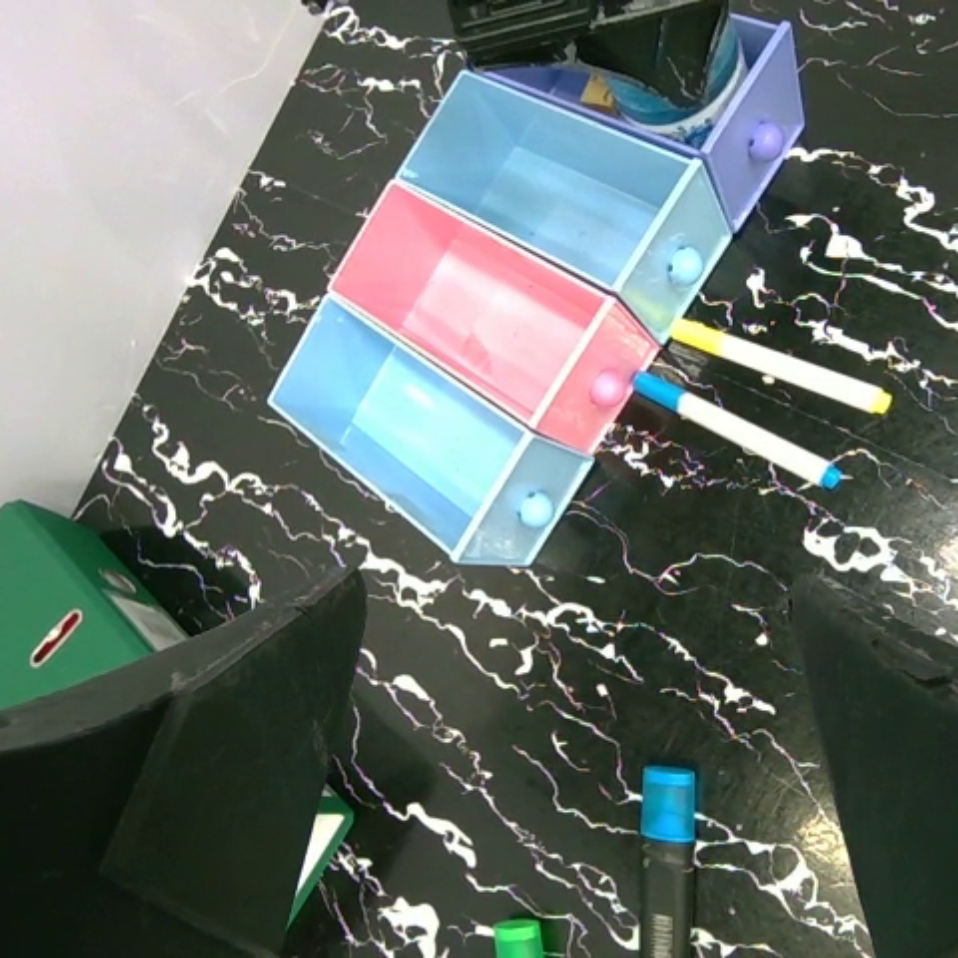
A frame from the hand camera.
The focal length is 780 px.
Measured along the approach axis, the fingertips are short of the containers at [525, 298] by 12.3 inches.
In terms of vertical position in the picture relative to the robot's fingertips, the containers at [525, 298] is further up.
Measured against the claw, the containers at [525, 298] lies left.
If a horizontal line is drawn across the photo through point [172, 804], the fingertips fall above it.
